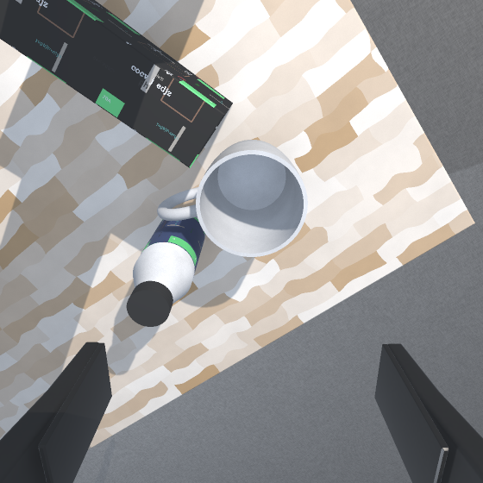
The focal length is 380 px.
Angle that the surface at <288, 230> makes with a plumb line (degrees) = 1
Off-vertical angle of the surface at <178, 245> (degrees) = 0
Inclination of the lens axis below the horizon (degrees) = 67
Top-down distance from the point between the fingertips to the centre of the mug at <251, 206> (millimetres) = 5
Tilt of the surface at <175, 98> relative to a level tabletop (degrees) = 0
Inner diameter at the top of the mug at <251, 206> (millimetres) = 79
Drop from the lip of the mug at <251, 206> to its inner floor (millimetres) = 90
